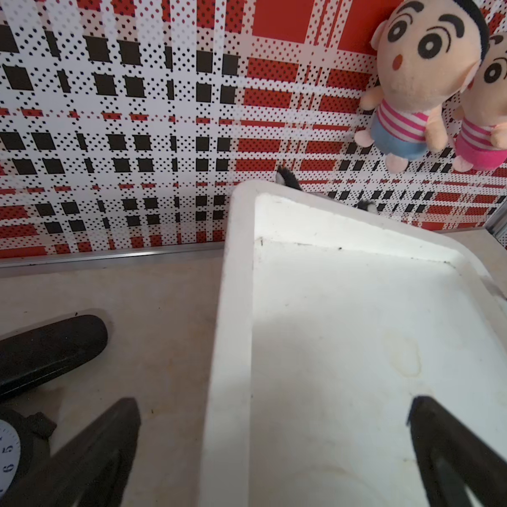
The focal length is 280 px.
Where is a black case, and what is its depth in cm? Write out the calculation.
Location: (13, 363)
Edge pixels: (2, 339), (22, 392)
Apparent size = sqrt((22 - 2)**2 + (392 - 339)**2) = 57 px
Real size ~ 5.8 cm
Depth = focal length * real size / apparent size = 280 * 5.8 / 57 = 28.5 cm
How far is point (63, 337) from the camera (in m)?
0.319
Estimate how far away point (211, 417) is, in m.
0.102
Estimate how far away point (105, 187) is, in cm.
40.0
